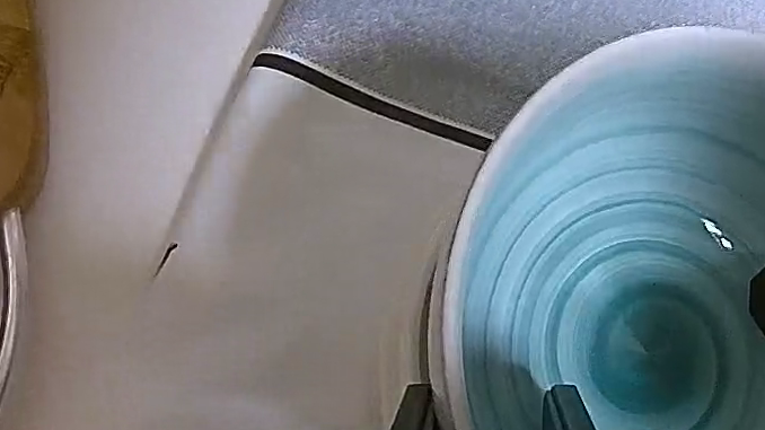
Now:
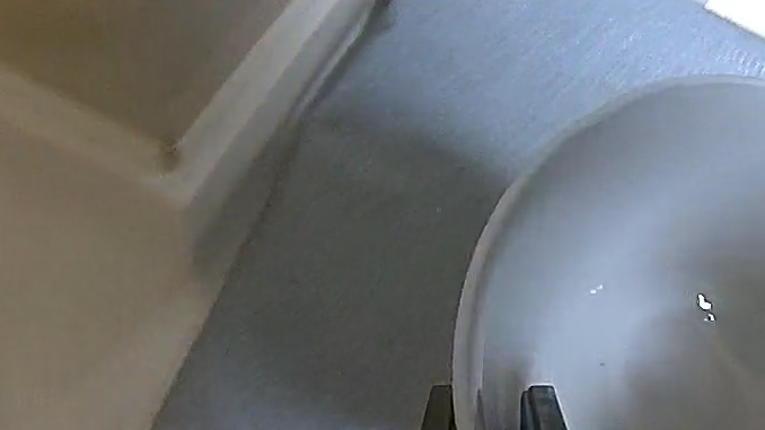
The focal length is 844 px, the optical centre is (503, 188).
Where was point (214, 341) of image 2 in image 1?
out of view
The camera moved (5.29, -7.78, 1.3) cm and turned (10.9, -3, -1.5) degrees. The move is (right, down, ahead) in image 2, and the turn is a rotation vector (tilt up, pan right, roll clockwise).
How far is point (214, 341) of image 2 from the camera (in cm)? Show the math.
Same point in image 1: out of view, so can't triangulate
Depth: about 25.6 cm
